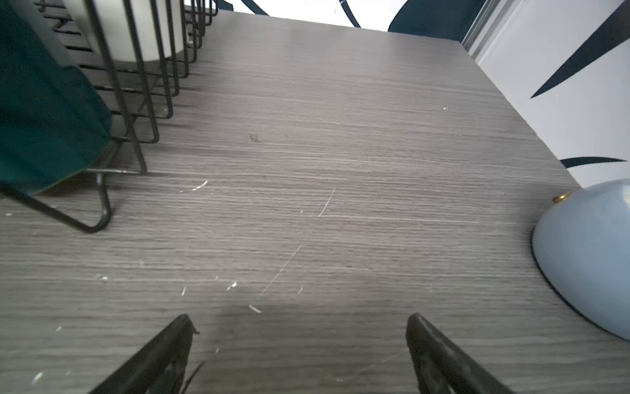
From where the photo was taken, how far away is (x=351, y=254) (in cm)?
14.5

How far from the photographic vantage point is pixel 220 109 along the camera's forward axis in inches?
8.33

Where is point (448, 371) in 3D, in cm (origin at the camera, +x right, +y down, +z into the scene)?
(4.7, 5.1, 6.9)

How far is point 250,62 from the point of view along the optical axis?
0.27 metres

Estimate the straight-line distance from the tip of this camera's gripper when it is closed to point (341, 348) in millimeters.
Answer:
39

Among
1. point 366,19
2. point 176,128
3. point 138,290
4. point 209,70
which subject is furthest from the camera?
point 366,19

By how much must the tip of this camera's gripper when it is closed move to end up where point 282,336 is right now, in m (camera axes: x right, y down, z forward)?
(-0.009, 0.017, 0.022)

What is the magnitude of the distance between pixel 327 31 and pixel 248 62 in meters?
0.16

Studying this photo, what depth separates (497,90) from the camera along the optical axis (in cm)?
29.4

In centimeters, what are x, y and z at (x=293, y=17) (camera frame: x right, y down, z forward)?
(-1.2, -28.9, 37.5)

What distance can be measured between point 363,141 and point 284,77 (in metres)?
0.12

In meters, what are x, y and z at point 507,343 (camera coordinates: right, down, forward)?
(0.117, 0.076, 0.125)

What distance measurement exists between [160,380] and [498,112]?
37.4cm

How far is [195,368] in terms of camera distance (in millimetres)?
82

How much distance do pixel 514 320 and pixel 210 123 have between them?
0.844ft

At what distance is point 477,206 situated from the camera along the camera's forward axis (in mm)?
179

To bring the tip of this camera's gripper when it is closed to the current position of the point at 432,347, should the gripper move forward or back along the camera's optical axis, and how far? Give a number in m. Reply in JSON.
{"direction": "back", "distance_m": 0.017}

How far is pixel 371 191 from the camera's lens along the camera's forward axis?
0.18 metres

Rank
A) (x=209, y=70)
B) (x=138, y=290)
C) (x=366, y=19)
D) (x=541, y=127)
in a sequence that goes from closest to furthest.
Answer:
(x=138, y=290) < (x=209, y=70) < (x=541, y=127) < (x=366, y=19)

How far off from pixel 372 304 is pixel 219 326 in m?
0.09

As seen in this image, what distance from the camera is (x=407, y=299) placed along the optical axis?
5.22 inches

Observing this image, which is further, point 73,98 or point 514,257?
point 514,257

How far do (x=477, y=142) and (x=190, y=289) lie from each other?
0.28 metres

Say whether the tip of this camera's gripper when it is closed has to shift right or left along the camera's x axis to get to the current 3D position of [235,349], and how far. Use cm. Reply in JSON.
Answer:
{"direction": "left", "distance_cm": 3.2}

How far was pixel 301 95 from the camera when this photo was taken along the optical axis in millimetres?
241

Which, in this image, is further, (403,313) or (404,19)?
(404,19)

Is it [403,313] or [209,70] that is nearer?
[403,313]
